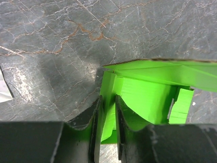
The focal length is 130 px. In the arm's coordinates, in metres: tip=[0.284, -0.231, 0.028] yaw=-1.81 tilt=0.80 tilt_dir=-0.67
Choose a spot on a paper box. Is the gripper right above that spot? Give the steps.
Paper box: pixel (146, 98)
Going straight down, the gripper lands at: (108, 99)
Gap right in the picture ≈ 0.064 m
Gap up in the picture ≈ -0.011 m
Picture right, in the arm's axes = (cos(yaw), sin(yaw)) = (cos(-1.81), sin(-1.81)) = (-0.237, -0.972)
Picture up, in the arm's axes = (-sin(yaw), cos(yaw)) = (0.972, -0.237)
Move = gap right × picture right + gap up × picture up = 0.064 × (-0.237, -0.972) + (-0.011) × (0.972, -0.237) = (-0.026, -0.060) m
Goal = tip + move = (0.284, -0.231) + (-0.026, -0.060) = (0.258, -0.291) m
Length of the move = √((-0.026)² + (-0.060)²) = 0.065 m
Lined up (within 0.02 m)? 0.065 ≥ 0.02, so no
